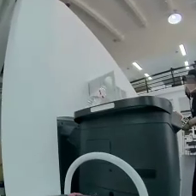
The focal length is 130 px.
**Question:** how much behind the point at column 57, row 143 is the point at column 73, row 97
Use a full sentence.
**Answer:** Relative to the camera, the point at column 73, row 97 is deeper than the point at column 57, row 143 by 1.44 meters.

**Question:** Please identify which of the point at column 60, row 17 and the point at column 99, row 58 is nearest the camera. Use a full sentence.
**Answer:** Between the point at column 60, row 17 and the point at column 99, row 58, the one more in the foreground is the point at column 60, row 17.

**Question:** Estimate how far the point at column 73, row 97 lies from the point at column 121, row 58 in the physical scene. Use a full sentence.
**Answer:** A string stretched from the point at column 121, row 58 to the point at column 73, row 97 would measure 4.80 meters.

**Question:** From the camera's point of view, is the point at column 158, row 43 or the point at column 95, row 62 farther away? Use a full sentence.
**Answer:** Between the point at column 95, row 62 and the point at column 158, row 43, the one lying at greater depth is the point at column 158, row 43.

